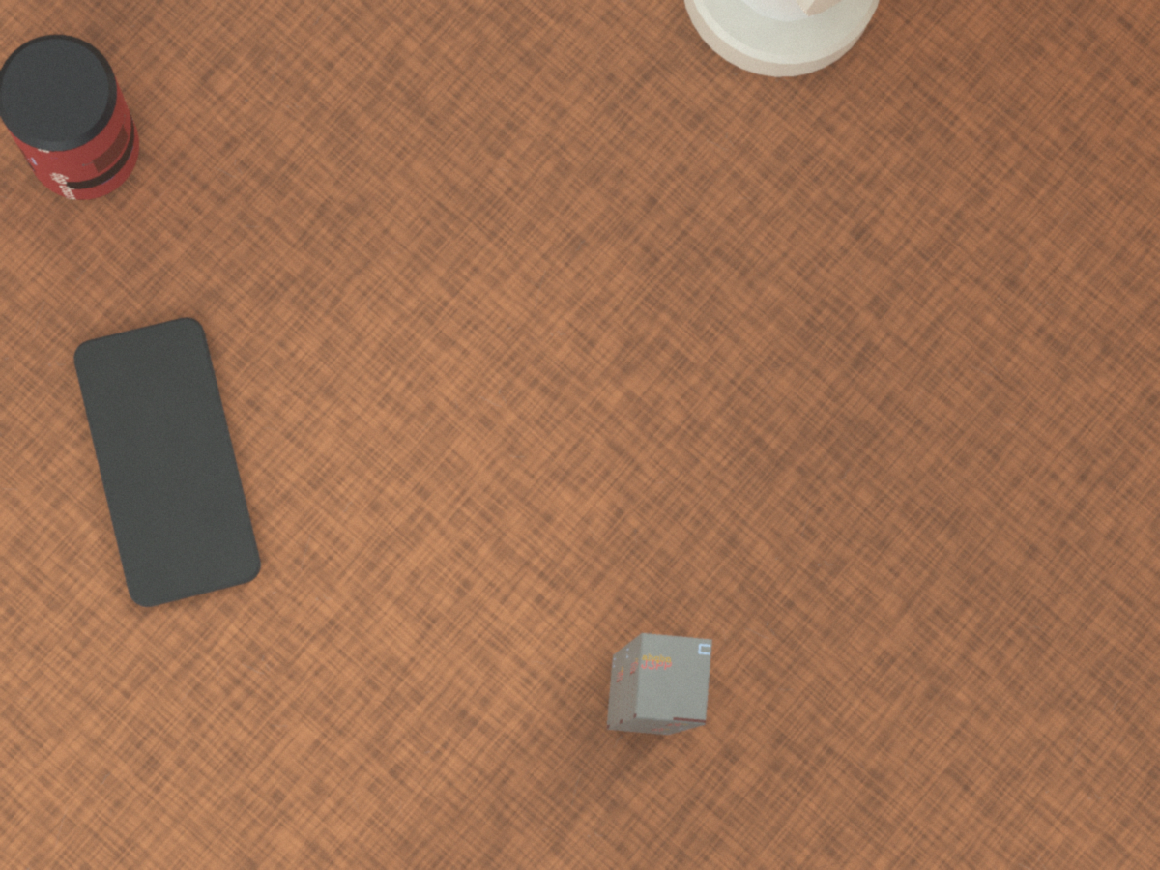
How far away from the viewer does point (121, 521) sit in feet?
4.821

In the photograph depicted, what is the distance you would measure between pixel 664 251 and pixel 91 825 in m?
0.474

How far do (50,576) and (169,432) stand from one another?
0.108 metres

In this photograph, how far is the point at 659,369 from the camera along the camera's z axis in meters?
1.511

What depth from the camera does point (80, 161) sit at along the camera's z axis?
4.647 feet

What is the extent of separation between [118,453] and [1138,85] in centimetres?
65.5

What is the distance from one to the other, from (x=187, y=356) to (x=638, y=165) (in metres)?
0.292

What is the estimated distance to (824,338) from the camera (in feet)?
4.986

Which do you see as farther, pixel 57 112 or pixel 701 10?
pixel 701 10

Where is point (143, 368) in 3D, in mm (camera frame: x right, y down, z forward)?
(-255, -39, 1483)

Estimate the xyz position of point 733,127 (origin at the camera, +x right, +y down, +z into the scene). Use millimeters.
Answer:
(93, -186, 1535)

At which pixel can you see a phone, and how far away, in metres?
(166, 462), 1.476 metres

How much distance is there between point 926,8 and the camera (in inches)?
61.17

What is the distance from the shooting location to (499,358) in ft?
4.940

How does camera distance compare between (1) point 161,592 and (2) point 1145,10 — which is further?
(2) point 1145,10

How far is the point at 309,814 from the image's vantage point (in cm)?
146.0

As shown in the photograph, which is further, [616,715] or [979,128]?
[979,128]

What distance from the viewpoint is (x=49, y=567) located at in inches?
57.92
